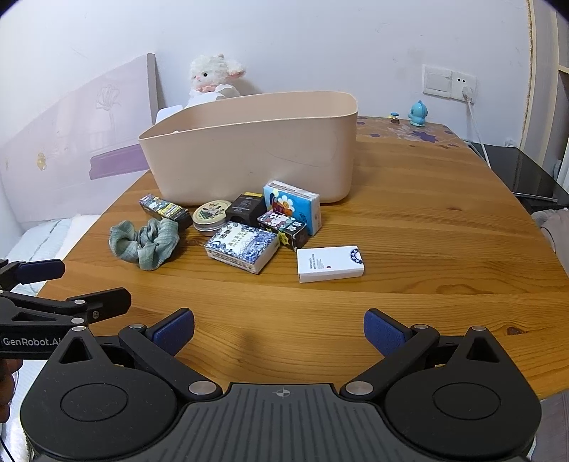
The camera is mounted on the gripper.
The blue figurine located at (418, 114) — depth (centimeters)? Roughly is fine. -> 56
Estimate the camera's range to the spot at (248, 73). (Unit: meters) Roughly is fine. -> 0.62
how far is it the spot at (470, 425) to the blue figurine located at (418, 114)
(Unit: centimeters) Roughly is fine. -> 73
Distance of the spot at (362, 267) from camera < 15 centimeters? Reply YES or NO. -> NO
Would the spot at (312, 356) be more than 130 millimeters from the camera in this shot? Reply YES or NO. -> YES
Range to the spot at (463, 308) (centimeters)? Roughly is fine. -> 20
